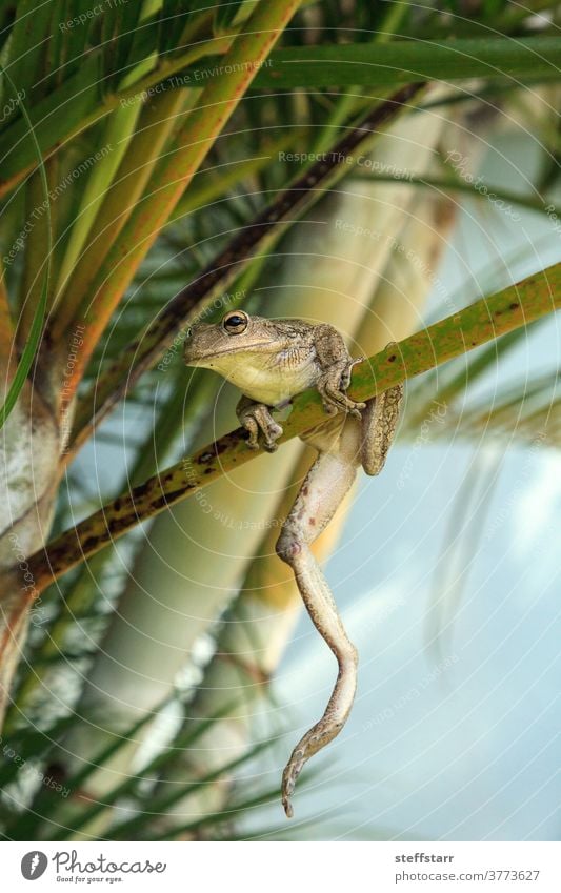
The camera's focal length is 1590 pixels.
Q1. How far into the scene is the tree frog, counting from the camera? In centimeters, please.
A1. Maybe 36.0 cm.

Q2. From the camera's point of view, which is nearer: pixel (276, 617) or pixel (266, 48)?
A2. Closer: pixel (266, 48)

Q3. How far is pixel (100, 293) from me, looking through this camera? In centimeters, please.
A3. About 36.8 cm.

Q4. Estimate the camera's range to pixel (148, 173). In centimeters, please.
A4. It's roughly 38.6 cm from the lens.

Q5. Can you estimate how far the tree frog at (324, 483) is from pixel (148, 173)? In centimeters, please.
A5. Looks like 9.0 cm.

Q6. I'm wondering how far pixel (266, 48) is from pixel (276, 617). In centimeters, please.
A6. That's roughly 21.3 cm.

